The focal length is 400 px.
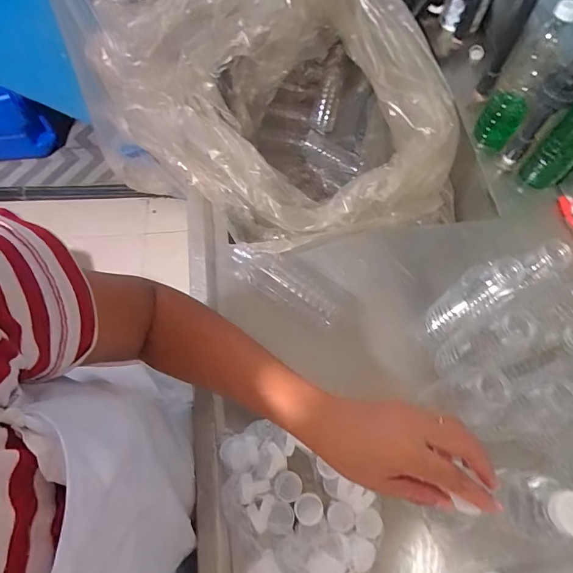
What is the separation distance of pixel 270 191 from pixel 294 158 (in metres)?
0.461

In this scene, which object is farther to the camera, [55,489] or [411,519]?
[411,519]

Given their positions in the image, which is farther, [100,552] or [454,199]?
[454,199]

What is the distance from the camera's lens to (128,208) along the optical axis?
1637 millimetres

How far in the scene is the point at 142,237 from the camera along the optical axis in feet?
5.331

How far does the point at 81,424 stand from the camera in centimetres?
24.4

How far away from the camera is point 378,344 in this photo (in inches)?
22.15

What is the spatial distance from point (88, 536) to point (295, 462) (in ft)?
0.956

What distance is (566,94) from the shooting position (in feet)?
1.705

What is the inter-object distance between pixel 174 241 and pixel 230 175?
1070 millimetres

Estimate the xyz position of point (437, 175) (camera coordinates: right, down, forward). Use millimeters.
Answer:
(238, -174, 625)

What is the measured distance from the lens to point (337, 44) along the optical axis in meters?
0.797

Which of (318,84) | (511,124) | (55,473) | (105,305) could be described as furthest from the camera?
(318,84)

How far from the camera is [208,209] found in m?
0.622

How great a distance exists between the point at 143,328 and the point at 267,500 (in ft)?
0.779

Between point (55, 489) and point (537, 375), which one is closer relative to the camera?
point (55, 489)

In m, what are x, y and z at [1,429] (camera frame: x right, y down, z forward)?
(-0.153, 0.077, 0.213)

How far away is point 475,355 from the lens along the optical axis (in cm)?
44.4

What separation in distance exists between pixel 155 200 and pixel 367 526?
1.459 metres

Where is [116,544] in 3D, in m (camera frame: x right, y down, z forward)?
(-0.106, 0.161, 0.247)

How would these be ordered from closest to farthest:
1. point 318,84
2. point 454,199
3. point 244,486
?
point 244,486, point 454,199, point 318,84

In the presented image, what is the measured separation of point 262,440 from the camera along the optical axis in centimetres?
46.9

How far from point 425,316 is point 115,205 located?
57.88 inches
